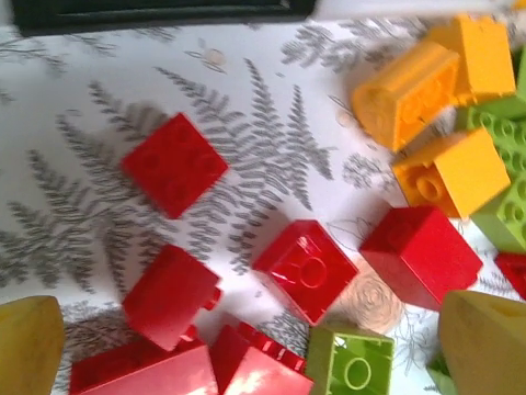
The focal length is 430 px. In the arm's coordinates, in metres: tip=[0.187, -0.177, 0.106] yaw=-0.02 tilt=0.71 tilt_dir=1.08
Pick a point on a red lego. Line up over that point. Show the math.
Red lego: pixel (174, 166)
Where the gripper would land: (185, 281)
Offset right in the image ~ -0.003 m
Offset up in the image ~ 0.043 m
Image right, in the arm's axes = (cos(yaw), sin(yaw)) = (cos(-0.02), sin(-0.02)) = (1.000, -0.020)
Image up, in the arm's axes = (-sin(yaw), cos(yaw)) = (0.020, 1.000)
Move = offset right * image right + offset up * image up = -0.003 * (1.000, -0.020) + 0.043 * (0.020, 1.000) = (-0.002, 0.043) m
Target = tip + move = (0.187, -0.177) + (-0.002, 0.043) = (0.185, -0.134) m
Distance to move = sqrt((-0.002)**2 + 0.043**2) = 0.043 m
Lined up before the move (within 0.02 m)? 0.043 >= 0.02, so no
